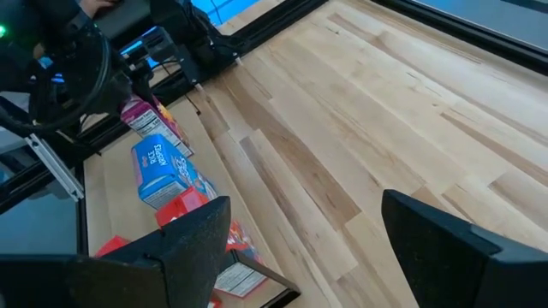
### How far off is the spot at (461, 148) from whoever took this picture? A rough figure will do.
37 centimetres or so.

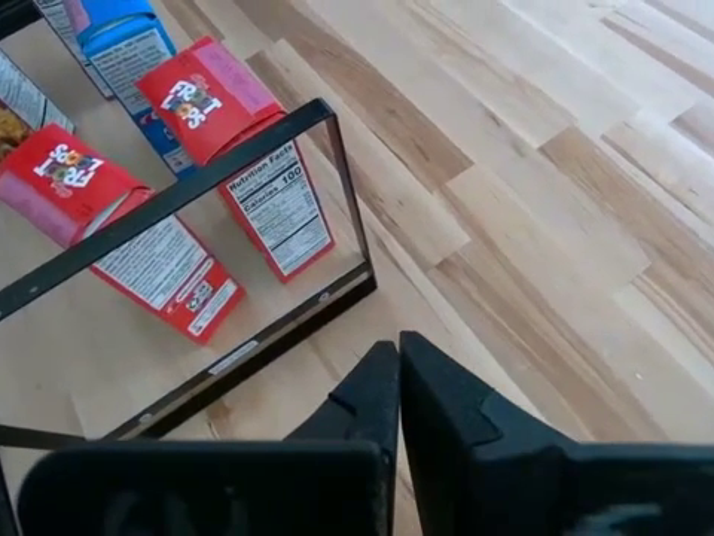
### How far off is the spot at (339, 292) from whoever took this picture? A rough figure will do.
32 centimetres or so.

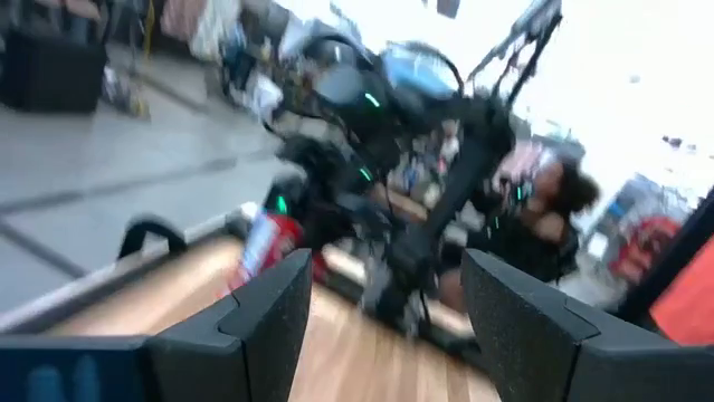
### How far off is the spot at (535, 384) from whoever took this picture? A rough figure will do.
7 centimetres or so.

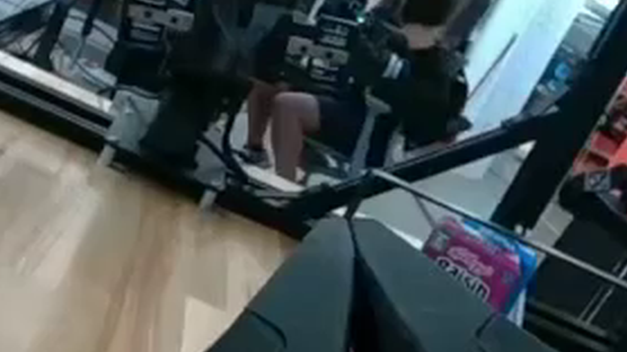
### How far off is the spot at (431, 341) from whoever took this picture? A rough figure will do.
7 centimetres or so.

